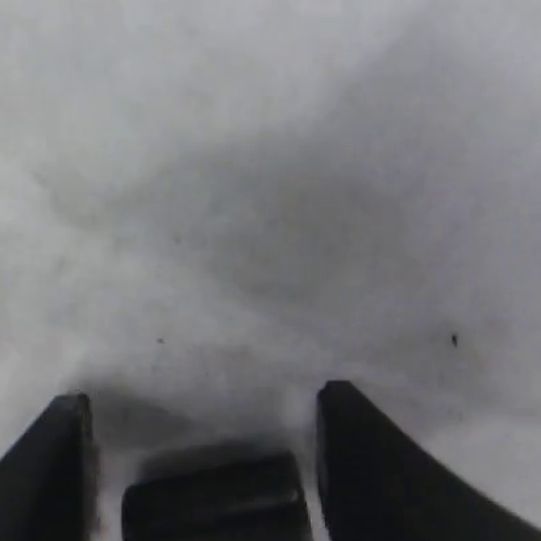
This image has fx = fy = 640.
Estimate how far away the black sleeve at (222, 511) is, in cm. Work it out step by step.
Real size ≈ 3.5 cm
Endpoints: (122, 530), (303, 496)
Apparent size = sqrt((303 - 122)^2 + (530 - 496)^2) = 184 px
Distance from the camera = focal length * real size / apparent size = 640 * 3.5 / 184 = 12.2 cm
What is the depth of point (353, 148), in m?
0.10
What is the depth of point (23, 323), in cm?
11.0
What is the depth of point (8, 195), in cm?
9.7
